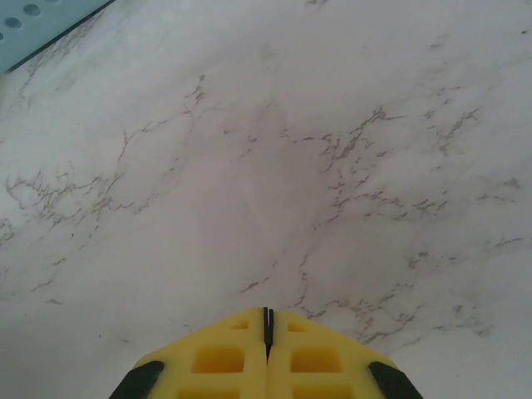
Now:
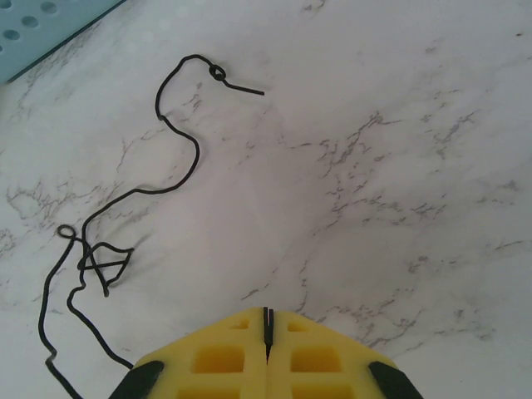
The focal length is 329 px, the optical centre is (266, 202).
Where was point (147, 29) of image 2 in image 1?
[150, 20]
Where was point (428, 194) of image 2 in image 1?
[429, 190]
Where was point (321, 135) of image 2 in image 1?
[323, 129]
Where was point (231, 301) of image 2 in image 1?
[231, 293]
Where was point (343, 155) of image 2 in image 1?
[345, 149]
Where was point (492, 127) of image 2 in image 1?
[495, 124]
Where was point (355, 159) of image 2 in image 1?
[357, 154]
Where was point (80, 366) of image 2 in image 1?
[78, 357]
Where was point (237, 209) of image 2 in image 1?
[238, 202]
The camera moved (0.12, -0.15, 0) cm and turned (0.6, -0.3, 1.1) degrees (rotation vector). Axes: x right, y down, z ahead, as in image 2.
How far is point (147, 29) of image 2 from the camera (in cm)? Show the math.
In image 1: (150, 20)
Lens distortion: small
With the camera's turn undone = (150, 20) rotated by (-0.6, 0.3, -1.1) degrees = (149, 27)
Shift in x = 149 − 147 = 2 px, too small to triangulate
Depth ≈ 19.2 cm
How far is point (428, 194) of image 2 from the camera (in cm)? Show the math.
In image 1: (429, 190)
Lens distortion: small
With the camera's turn undone = (429, 190) rotated by (-0.6, 0.3, -1.1) degrees = (431, 190)
Shift in y = 190 − 194 = -4 px, too small to triangulate
Depth ≈ 12.7 cm
